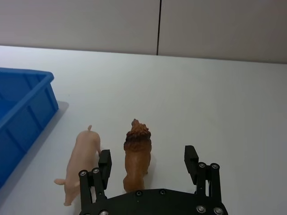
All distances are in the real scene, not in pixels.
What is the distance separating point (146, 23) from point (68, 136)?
0.353 meters

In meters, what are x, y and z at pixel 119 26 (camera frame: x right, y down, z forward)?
(-0.062, -0.221, 0.482)

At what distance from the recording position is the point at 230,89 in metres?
0.391

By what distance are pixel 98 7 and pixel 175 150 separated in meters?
0.411

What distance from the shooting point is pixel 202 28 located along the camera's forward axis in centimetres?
45.9

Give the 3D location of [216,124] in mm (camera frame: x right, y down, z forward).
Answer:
(131, 29, 311)

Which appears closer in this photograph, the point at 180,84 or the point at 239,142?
the point at 239,142

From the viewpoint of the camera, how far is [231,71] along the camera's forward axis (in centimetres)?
45.2

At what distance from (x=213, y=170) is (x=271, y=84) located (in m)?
0.375

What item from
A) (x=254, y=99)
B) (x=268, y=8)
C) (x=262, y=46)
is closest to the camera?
(x=254, y=99)

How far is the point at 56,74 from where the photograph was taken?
0.431m

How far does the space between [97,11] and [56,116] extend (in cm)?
31.0

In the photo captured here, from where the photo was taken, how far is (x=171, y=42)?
0.492 metres

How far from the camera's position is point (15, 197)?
21.2 centimetres

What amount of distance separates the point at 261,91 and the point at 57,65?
0.498 metres

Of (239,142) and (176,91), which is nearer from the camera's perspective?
(239,142)

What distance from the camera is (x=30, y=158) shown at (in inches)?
9.95

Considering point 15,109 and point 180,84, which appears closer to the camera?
point 15,109

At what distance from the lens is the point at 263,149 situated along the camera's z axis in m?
0.270

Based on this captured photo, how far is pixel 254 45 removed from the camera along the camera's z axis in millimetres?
469

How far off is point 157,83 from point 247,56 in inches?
11.41

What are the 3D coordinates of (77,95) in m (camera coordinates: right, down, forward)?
(-0.136, -0.025, 0.369)

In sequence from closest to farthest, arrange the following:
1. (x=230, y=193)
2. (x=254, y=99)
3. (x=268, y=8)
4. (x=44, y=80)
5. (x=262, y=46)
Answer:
(x=230, y=193)
(x=44, y=80)
(x=254, y=99)
(x=268, y=8)
(x=262, y=46)
